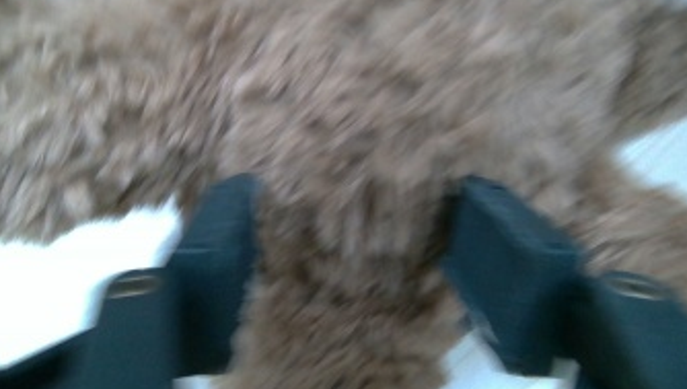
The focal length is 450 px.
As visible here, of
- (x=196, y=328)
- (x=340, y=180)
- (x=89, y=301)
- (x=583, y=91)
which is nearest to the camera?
(x=196, y=328)

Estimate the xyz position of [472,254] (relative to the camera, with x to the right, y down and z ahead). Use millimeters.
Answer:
(26, 12, 91)

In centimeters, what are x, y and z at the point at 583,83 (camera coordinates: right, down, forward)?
(7.1, -3.3, 13.6)

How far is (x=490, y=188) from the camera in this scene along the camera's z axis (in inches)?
3.76

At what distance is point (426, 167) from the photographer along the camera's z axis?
0.343ft

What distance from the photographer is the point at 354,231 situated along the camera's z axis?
0.10 metres

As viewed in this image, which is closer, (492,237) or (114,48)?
(492,237)

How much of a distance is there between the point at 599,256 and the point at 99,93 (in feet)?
0.47

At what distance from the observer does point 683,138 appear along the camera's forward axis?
0.21 m

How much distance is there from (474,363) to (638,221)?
0.244ft

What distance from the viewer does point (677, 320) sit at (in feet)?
0.21

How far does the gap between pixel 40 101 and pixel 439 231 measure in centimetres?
10.8

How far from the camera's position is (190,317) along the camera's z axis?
7.4 cm

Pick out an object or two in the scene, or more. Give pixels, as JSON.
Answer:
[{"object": "teddy bear", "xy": [344, 114]}]

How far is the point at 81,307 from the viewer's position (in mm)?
181

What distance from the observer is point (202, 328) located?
7.4cm

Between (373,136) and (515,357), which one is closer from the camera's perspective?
(515,357)
